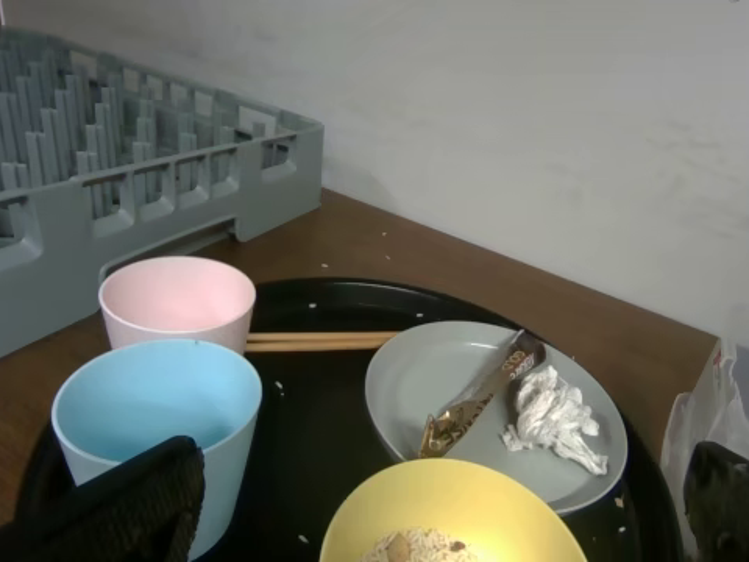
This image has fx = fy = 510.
claw alignment to the bowl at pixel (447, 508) - 0.002m right; 0.145m down
the blue cup lateral displacement from the jaws - 0.138m left
the bowl distance along gripper axis - 0.117m
